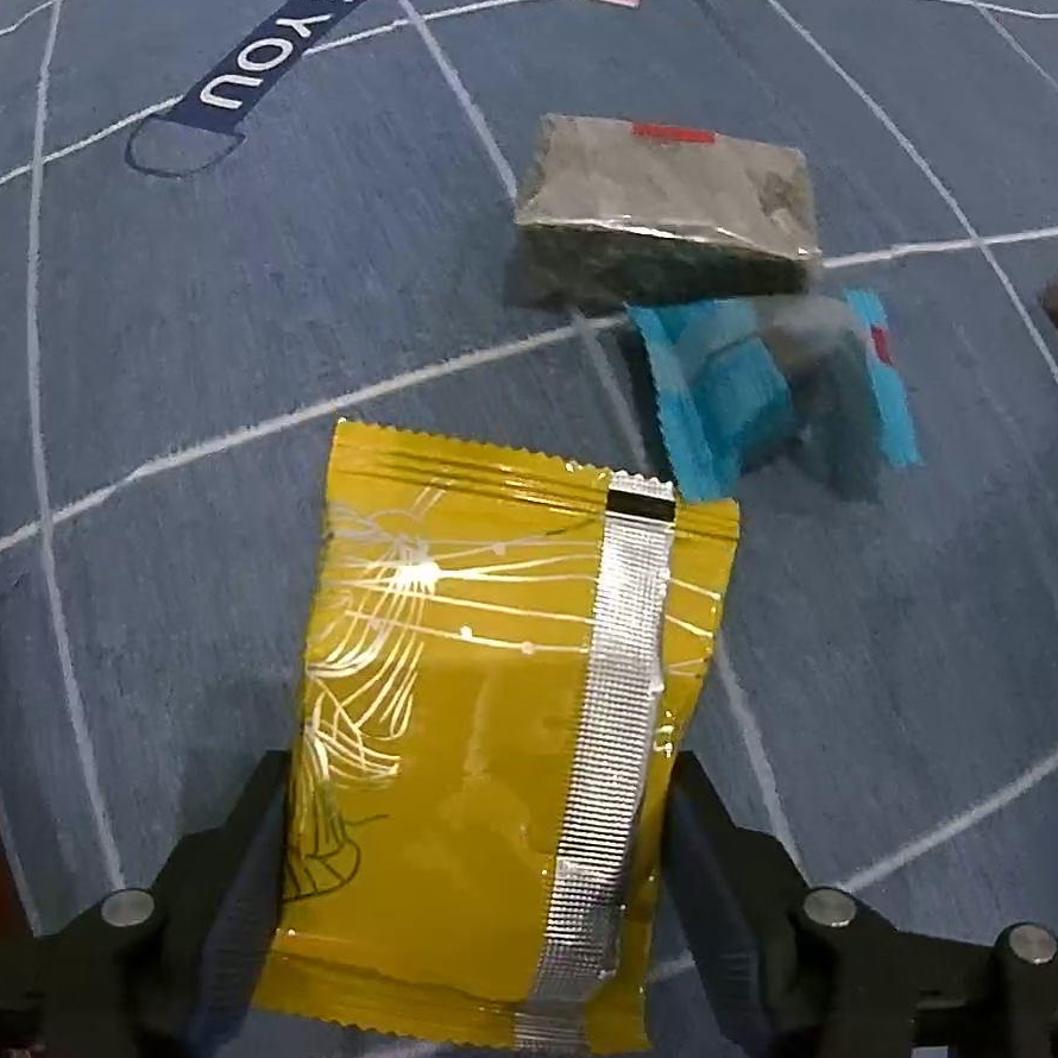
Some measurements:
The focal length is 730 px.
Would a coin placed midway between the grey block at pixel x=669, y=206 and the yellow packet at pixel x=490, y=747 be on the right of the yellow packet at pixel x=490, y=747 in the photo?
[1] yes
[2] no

[1] yes

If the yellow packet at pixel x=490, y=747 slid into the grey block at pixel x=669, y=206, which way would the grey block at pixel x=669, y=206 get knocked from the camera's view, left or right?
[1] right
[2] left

[1] right

